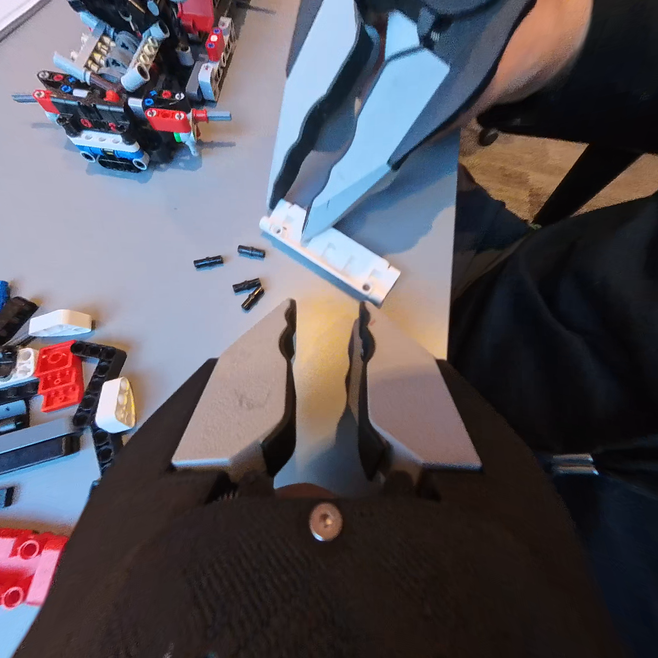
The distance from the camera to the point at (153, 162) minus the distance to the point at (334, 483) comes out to 4.8 centimetres.
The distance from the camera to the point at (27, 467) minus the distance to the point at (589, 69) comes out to -5.6 centimetres.
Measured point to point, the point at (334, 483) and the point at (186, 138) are 21.9 centimetres apart.
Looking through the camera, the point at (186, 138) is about 17.2 centimetres away.
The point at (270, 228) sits 17.2 centimetres from the camera.
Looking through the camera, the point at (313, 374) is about 15.4 centimetres away.
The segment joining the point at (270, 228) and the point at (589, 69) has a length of 23.8 centimetres.
